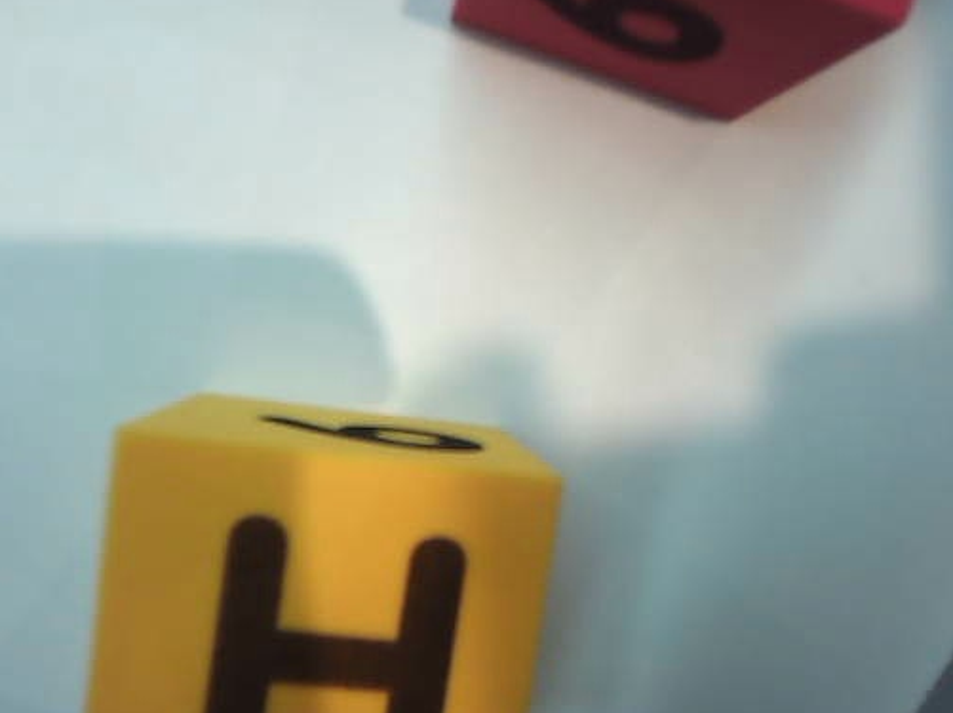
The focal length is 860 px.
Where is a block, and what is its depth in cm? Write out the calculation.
Location: (324, 575)
Opposite edges: (98, 625), (531, 671)
Size in the image = √((531 - 98)² + (671 - 625)²) = 435 px
Actual size ≈ 5.1 cm
Depth = focal length · actual size / size in the image = 860 · 5.1 / 435 = 10.1 cm
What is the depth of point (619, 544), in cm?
15.9
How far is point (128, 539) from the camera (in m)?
0.098
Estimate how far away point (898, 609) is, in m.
0.167
